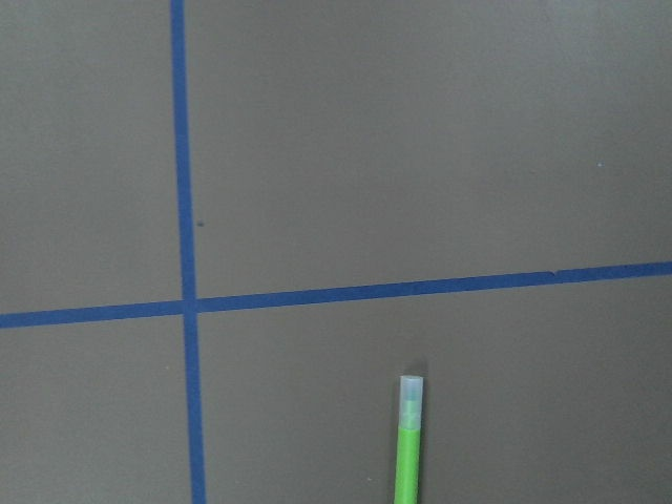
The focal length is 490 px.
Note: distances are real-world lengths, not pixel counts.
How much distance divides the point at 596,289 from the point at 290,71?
28.7 cm

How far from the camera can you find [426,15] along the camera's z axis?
1.245ft

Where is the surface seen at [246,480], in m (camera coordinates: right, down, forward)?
(-0.065, 0.165, 0.355)

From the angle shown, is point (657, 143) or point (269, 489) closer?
point (269, 489)

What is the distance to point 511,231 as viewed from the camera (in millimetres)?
372

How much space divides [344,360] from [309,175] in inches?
5.56

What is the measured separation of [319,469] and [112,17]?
374mm

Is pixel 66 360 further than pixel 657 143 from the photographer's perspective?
No

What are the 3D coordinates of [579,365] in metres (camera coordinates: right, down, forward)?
(0.184, 0.085, 0.369)

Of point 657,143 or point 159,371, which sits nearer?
point 159,371

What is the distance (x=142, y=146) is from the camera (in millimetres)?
364

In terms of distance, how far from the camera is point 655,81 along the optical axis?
384mm

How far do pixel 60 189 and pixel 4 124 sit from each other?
65 mm

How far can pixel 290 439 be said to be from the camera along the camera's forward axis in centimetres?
35.8

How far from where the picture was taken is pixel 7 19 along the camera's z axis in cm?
36.6

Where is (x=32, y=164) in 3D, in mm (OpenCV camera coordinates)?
(-225, -67, 360)

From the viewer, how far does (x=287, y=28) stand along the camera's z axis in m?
0.37

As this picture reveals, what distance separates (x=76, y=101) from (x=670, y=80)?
18.15 inches

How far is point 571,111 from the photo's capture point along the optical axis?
380mm

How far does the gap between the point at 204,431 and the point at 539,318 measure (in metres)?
0.26

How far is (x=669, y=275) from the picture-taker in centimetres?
37.5
